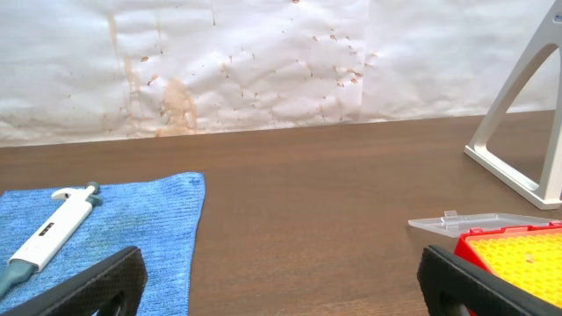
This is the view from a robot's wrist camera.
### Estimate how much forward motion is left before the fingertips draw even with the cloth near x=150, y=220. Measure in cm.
21.3cm

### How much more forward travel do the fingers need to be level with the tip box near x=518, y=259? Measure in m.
0.116m

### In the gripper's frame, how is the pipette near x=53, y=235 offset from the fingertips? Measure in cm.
Left 26.6cm, then down 14.9cm, then forward 16.2cm

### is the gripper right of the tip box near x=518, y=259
Nope

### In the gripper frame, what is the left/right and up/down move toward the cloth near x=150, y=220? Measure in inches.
Left 6.9in, then down 6.4in

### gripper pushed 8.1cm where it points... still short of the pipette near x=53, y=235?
Yep

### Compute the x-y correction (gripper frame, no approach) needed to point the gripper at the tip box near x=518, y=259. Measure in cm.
Right 19.7cm, then down 10.6cm

